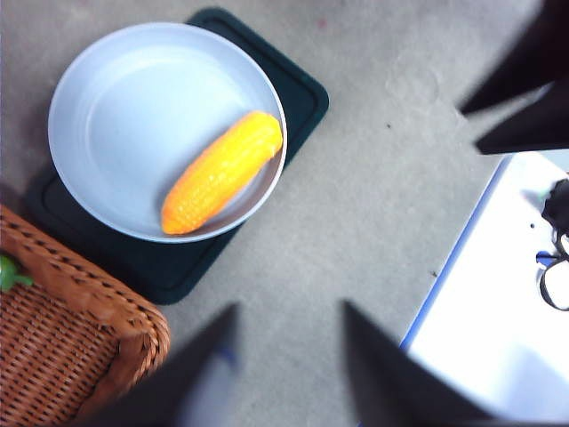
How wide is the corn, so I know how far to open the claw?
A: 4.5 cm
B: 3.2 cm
A
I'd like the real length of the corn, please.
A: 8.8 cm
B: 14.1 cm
B
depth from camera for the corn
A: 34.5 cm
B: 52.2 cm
A
